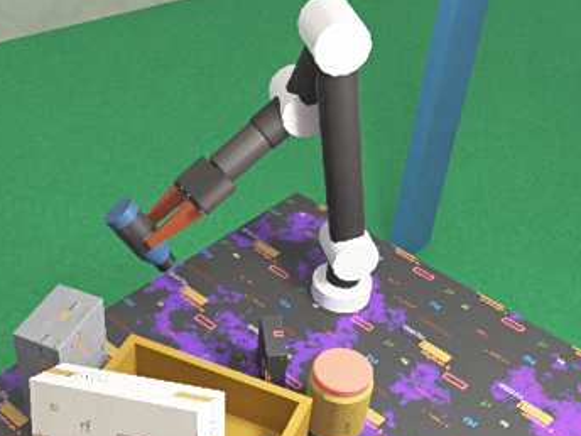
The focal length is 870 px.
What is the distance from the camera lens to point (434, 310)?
1.348 metres

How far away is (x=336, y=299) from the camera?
130.5 cm

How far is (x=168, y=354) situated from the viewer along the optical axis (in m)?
1.120

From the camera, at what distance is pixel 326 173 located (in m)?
1.199

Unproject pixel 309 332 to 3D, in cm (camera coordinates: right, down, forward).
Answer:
(2.9, 17.0, 128.4)

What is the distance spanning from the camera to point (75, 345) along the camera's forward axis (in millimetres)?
1026

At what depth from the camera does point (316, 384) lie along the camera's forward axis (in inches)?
42.45

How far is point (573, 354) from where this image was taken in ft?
4.249

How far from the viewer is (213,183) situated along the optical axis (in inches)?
45.33

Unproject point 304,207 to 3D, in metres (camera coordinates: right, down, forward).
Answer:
(0.025, -0.018, 1.539)

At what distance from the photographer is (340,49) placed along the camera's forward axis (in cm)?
105.7
